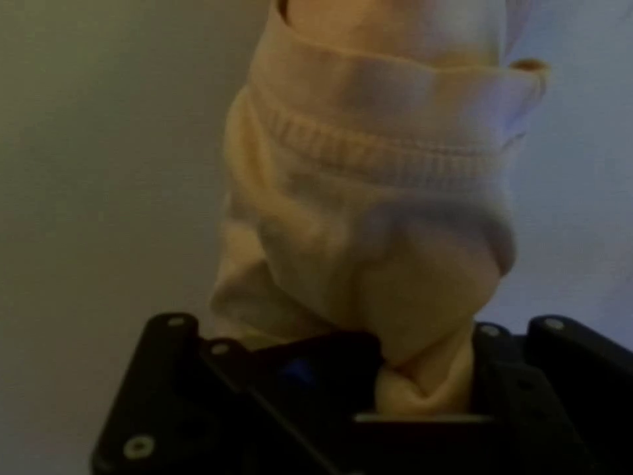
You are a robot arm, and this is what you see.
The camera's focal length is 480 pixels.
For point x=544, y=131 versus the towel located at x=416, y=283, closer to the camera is the towel located at x=416, y=283.
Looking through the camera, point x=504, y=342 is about 126mm away.
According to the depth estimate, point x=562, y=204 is 211mm from the camera.
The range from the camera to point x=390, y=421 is 91mm.
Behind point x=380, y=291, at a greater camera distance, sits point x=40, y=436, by 90mm.
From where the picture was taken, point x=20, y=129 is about 187mm away.
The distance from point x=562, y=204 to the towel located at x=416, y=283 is 119mm.
